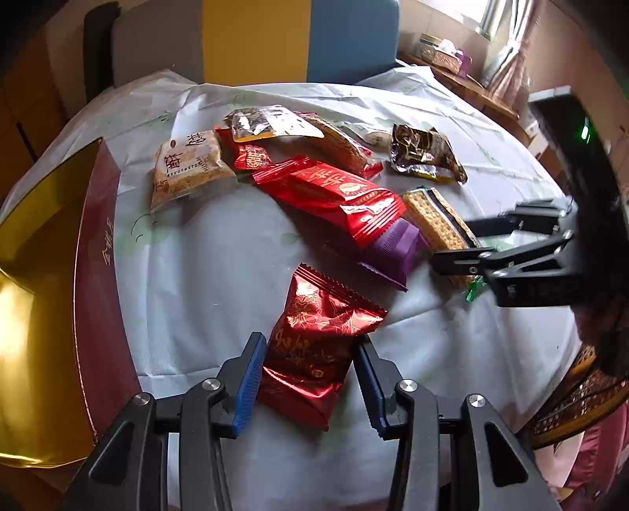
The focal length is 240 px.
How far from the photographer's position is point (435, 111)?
0.357 metres

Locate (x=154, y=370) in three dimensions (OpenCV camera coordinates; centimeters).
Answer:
(-9.3, 5.8, 11.5)

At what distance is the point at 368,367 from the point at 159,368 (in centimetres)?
11.8

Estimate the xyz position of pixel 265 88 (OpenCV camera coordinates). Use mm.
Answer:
(-71, -306, 306)

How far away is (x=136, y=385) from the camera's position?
103 millimetres

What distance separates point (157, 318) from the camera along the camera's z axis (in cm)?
13.1

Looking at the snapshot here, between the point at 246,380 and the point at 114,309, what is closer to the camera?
the point at 246,380

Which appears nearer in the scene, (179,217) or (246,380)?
(246,380)

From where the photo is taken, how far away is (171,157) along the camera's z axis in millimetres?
169

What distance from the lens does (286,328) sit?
0.341 ft

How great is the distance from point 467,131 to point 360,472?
0.548 meters

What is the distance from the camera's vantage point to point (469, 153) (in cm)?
29.5

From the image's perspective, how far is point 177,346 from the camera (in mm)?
125

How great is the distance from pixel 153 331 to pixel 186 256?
0.188 ft

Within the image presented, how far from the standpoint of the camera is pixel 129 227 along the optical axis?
0.157m

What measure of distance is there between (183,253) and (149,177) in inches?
4.24

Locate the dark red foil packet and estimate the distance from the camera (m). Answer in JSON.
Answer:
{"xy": [315, 346], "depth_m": 0.102}

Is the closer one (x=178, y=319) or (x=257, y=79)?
(x=178, y=319)
